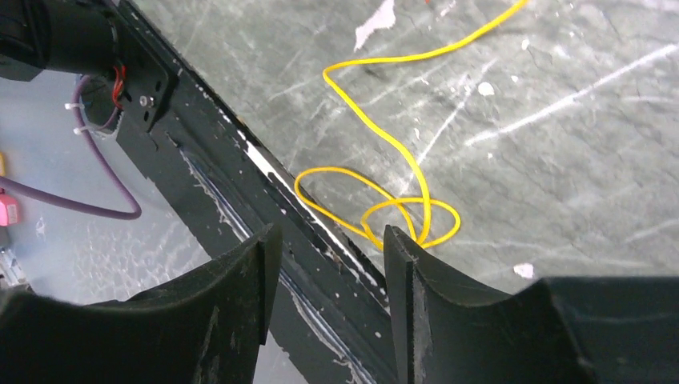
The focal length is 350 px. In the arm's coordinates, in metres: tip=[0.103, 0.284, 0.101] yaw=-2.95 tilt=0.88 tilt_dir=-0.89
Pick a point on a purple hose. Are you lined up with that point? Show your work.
Purple hose: at (34, 196)
Where the gripper would land if lowered vertically: (407, 203)
Offset right in the picture: about -0.231 m
Offset up in the picture: about 0.003 m
Picture right, in the arm's axes = (cos(yaw), sin(yaw)) = (cos(-2.95), sin(-2.95)) = (-0.982, -0.190)
Picture up, in the arm's axes = (-sin(yaw), cos(yaw)) = (0.190, -0.982)
Move = offset right * picture right + offset up * picture up = -0.231 * (-0.982, -0.190) + 0.003 * (0.190, -0.982) = (0.227, 0.041) m
Target = tip + move = (0.103, 0.284) + (0.227, 0.041) = (0.330, 0.325) m
Length of the move = sqrt(0.227^2 + 0.041^2) = 0.231 m
Lined up (within 0.02 m)? 0.231 >= 0.02, so no
